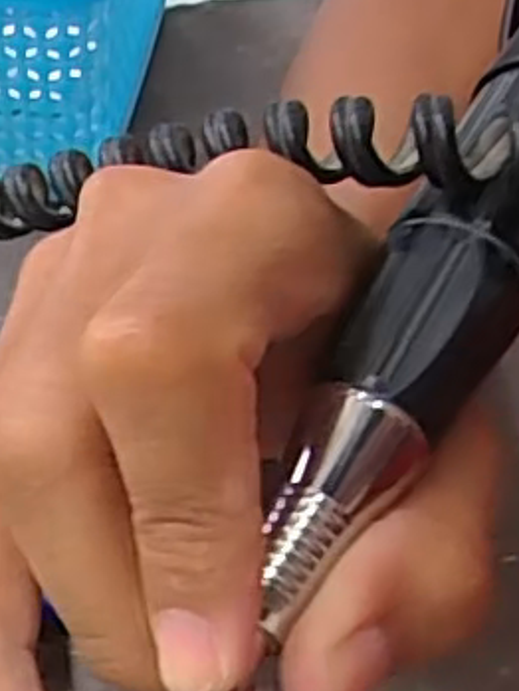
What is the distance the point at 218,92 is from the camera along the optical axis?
36.1 centimetres

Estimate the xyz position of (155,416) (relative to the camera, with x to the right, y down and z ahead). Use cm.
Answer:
(-1.3, 0.9, 13.6)

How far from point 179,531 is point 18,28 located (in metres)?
0.17

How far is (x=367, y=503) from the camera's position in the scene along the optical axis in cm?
16.3

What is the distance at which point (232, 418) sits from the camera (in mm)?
138

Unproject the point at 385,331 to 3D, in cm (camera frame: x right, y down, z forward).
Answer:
(1.8, -0.2, 17.0)

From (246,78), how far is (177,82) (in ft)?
0.07

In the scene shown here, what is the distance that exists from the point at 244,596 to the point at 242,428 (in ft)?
0.07

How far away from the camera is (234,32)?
38.5 centimetres

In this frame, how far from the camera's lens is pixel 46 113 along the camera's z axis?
28.3 centimetres

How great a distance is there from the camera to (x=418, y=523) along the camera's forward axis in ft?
0.53

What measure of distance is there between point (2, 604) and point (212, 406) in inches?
1.72

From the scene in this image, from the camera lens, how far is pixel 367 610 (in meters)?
0.15

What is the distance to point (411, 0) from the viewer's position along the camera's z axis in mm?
311

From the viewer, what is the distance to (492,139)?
0.580ft

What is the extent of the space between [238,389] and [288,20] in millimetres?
279

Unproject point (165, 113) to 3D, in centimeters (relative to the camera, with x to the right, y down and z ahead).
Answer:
(-3.0, -7.5, 35.4)
